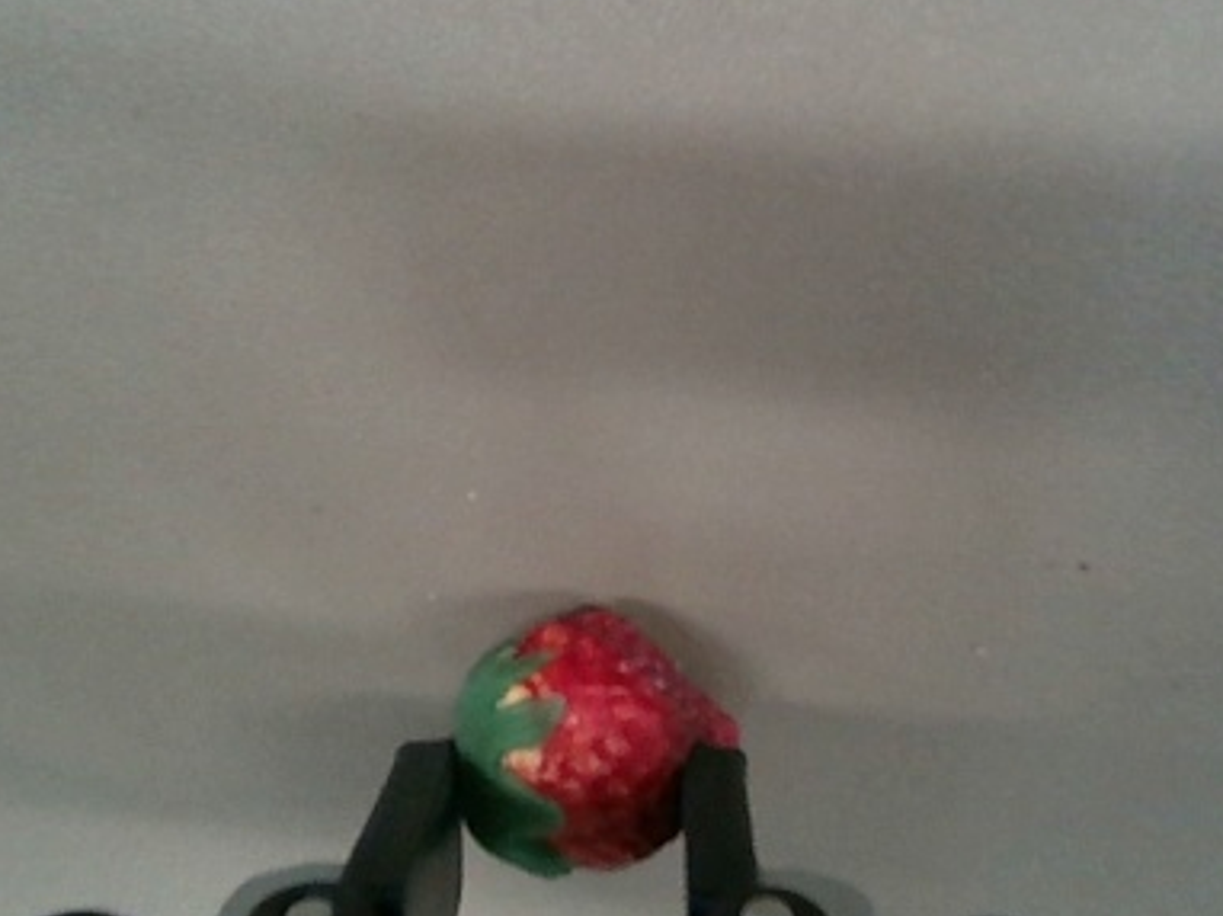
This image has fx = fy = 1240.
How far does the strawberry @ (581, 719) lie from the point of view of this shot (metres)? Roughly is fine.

around 0.15 metres

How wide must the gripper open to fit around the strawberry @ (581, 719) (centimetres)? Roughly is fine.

around 3 centimetres

